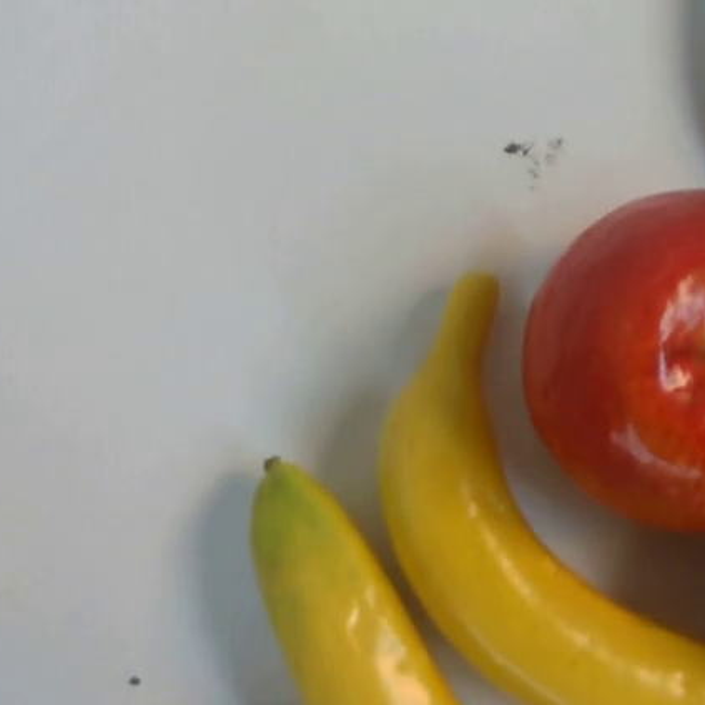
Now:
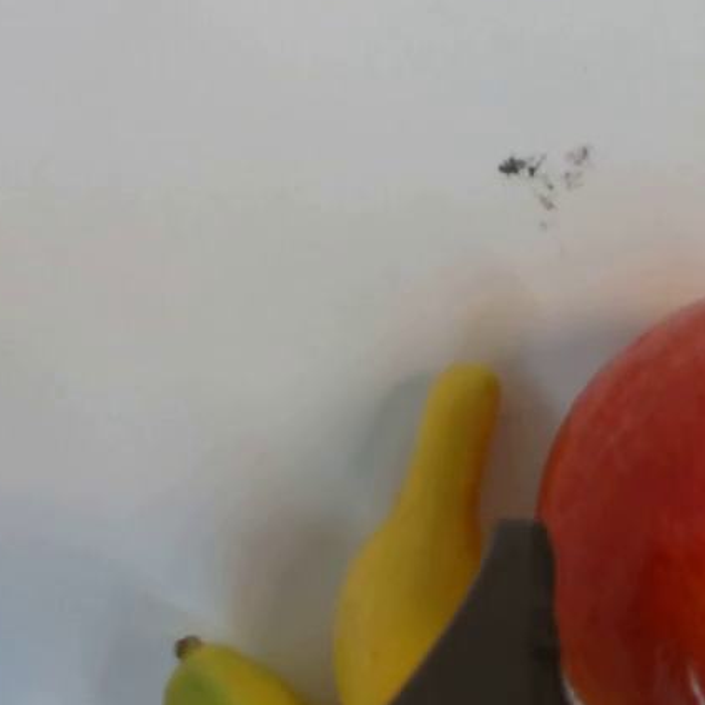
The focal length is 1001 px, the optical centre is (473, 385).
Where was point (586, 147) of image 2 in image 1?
[560, 138]
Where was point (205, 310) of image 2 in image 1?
[300, 236]
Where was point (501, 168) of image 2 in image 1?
[505, 150]
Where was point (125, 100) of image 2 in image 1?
[261, 95]
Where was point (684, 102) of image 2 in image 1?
[622, 112]
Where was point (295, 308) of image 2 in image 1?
[361, 237]
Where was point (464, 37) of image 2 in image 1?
[485, 66]
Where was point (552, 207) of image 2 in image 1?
[537, 176]
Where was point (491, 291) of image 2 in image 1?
[495, 230]
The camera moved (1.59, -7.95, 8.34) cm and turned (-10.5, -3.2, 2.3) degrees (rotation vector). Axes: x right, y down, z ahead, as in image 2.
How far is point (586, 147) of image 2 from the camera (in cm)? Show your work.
Match in image 1: (560, 138)
Lens distortion: small
Without the rotation = (560, 138) rotated by (10.5, 3.2, -2.3) degrees = (610, -75)
Shift in y = -75 - 147 = -222 px
Pixels from centre = -75 - 385 = -460 px
Depth = (focal length * move down - pixels from centre * move ahead) / shift = (1001 * (-7.95) - (-460) * 8.34) / (-222) = (-7957.95 - (-3836.4)) / (-222) = -4121.55 / (-222) = 18.6 cm
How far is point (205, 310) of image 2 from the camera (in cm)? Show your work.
Match in image 1: (300, 236)
Lens distortion: small
Without the rotation = (300, 236) rotated by (10.5, 3.2, -2.3) degrees = (341, 49)
Shift in y = 49 - 310 = -261 px
Pixels from centre = 49 - 385 = -336 px
Depth = (focal length * move down - pixels from centre * move ahead) / shift = (1001 * (-7.95) - (-336) * 8.34) / (-261) = (-7957.95 - (-2802.24)) / (-261) = -5155.71 / (-261) = 19.8 cm
